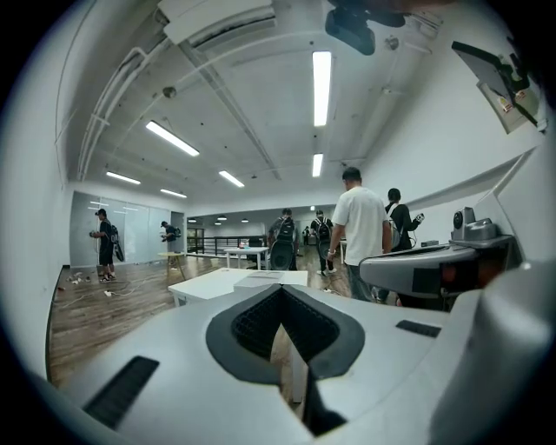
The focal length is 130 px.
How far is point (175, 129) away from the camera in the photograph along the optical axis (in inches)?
90.36

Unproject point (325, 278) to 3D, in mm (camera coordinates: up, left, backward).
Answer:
(-1322, -1011, -2744)

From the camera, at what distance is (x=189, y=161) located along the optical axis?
3717 mm

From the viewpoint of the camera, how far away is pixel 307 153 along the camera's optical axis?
3606mm

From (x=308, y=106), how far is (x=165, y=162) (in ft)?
15.680

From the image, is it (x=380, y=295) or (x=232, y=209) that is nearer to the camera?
(x=380, y=295)

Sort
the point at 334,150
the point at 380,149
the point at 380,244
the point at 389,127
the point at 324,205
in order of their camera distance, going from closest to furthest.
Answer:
1. the point at 380,244
2. the point at 389,127
3. the point at 380,149
4. the point at 334,150
5. the point at 324,205

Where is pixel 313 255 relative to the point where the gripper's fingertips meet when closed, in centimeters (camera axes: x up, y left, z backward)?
(-152.6, -146.3, -562.6)

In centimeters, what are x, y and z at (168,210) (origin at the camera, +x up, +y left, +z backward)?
(43.3, 513.3, -491.0)

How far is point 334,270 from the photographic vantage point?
3.193 meters

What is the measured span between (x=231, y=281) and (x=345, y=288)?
2194mm

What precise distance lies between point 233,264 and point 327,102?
16.120 feet

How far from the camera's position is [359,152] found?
118.37 inches

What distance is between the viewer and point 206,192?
581.1cm

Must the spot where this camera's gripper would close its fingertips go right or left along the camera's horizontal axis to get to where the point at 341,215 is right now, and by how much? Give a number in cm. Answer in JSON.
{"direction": "right", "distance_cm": 51.6}

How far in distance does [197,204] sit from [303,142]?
5.623 meters

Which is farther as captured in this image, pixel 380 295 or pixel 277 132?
pixel 277 132

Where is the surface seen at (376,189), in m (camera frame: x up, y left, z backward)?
(0.776, -2.447, -2.875)

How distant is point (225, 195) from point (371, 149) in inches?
223.04

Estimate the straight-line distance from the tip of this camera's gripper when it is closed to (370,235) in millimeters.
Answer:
1150

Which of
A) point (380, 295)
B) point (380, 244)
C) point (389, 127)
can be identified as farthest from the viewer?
point (389, 127)

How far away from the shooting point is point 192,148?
7.017ft

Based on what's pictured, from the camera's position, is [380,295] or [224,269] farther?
[380,295]

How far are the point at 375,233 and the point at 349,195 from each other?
0.393 meters

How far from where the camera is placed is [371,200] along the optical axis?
1.001 m

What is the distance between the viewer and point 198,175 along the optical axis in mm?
4678

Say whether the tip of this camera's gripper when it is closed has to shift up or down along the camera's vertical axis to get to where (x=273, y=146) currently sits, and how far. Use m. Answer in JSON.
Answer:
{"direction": "up", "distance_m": 2.074}
